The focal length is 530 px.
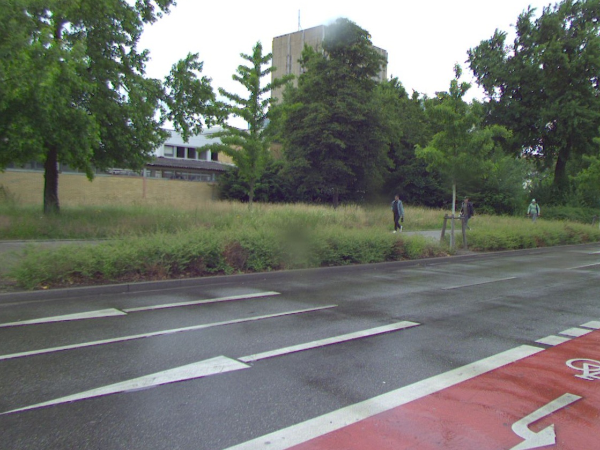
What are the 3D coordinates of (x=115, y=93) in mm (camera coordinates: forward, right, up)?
(17654, -6167, 4231)

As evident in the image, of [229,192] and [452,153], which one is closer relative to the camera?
[452,153]

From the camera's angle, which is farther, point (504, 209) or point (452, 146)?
point (504, 209)

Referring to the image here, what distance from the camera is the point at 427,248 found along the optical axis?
15.9m

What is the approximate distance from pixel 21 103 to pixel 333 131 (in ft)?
57.9

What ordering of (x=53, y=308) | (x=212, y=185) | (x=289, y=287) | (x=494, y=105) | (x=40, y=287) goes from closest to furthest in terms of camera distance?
(x=53, y=308) < (x=40, y=287) < (x=289, y=287) < (x=212, y=185) < (x=494, y=105)

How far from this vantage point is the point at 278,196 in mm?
36684

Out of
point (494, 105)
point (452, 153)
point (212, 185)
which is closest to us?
point (452, 153)

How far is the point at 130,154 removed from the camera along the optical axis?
19.1 meters

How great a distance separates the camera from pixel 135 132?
18.7m

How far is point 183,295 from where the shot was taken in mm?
8811

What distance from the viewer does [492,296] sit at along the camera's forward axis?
9.31m

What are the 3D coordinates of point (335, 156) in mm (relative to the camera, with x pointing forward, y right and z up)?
(29036, 1974, 3622)

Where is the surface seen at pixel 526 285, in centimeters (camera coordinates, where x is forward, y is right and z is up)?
(1086, 461, -117)

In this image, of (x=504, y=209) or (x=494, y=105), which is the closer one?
(x=504, y=209)

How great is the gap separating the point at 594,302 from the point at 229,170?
95.7 ft

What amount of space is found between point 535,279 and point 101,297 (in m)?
8.83

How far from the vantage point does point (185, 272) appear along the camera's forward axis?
10.5 meters

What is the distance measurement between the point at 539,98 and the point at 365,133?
21.6m

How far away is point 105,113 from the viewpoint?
18478 mm

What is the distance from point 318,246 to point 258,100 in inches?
539

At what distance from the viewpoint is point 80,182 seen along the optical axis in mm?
29187

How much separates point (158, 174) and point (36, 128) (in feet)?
63.4
